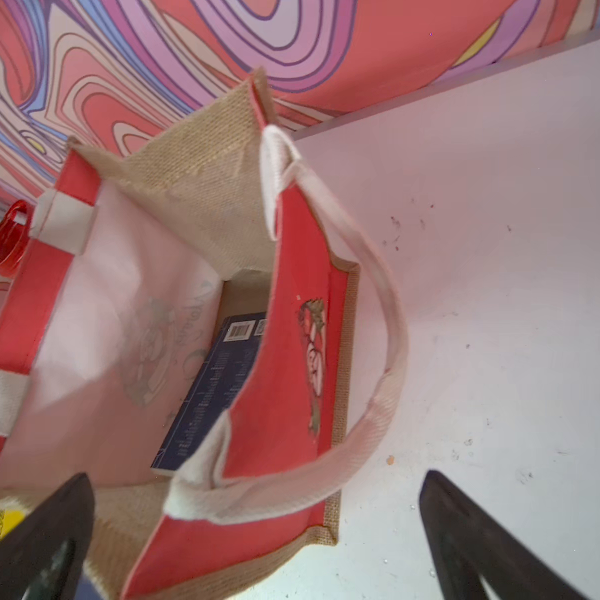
You're trying to reach the navy book. Move left or right? Use a full sentence.
To line up with the navy book, the gripper must shift left.
how far forward must the claw go to be level with the navy book
Use a full sentence.
In the pointing direction, the distance still to close between the jaws and the navy book is 9.3 inches.
